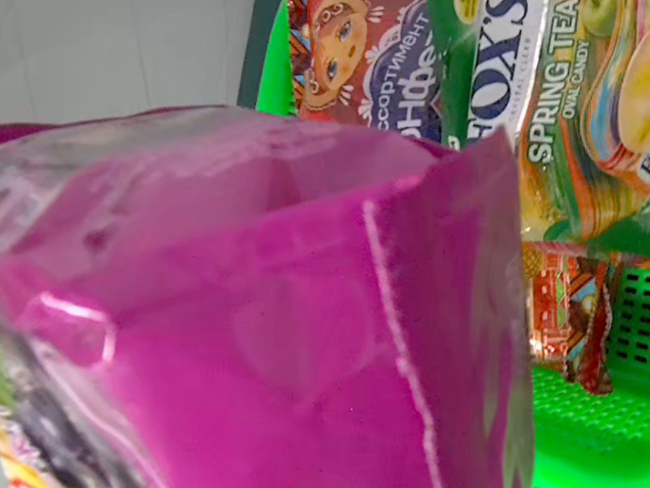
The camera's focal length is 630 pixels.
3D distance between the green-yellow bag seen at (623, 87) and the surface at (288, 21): 26.7 cm
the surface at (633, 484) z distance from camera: 20.7 cm
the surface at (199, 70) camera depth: 73.4 cm
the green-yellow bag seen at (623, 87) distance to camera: 24.9 cm
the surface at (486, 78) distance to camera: 29.1 cm
